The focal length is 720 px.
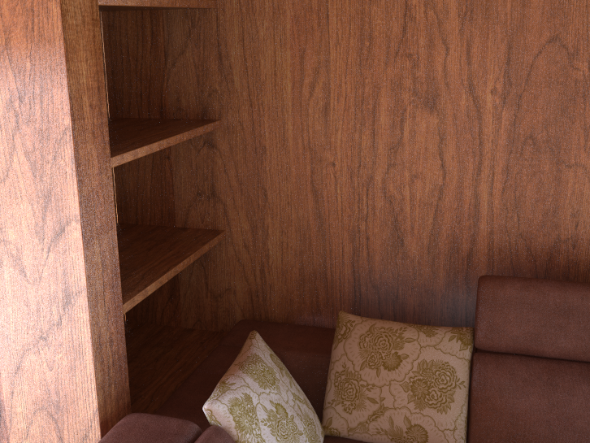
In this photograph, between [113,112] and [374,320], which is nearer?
[374,320]

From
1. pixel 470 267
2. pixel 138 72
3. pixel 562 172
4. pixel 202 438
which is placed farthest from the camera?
pixel 138 72

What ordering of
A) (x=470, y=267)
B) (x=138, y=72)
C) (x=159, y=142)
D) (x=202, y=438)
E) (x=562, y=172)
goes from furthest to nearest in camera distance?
(x=138, y=72)
(x=470, y=267)
(x=562, y=172)
(x=159, y=142)
(x=202, y=438)

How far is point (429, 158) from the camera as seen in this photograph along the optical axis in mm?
2194

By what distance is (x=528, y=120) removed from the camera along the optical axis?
2.09 metres

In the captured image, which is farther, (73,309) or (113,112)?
(113,112)

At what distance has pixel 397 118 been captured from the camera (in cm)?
219

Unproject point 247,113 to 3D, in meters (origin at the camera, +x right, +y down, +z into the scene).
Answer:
(-0.15, -0.35, 2.33)

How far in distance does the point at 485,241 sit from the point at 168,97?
3.69 ft

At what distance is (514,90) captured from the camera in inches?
81.6

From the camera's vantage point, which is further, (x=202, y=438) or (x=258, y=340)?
(x=258, y=340)

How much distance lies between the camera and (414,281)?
2313mm

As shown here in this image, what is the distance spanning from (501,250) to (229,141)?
93 centimetres

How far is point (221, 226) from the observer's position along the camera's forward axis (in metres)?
2.46

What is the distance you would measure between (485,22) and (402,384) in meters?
1.05

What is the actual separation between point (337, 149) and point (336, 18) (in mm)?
402

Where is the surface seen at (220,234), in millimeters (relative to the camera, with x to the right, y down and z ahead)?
(-250, 43, 2415)

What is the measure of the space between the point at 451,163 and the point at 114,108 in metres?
1.15

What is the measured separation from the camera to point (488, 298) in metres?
2.03

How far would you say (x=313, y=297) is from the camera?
2431 millimetres

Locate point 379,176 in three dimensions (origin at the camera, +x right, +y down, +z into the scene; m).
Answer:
(0.26, -0.14, 2.26)

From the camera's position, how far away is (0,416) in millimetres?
1841

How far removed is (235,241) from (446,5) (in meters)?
1.02
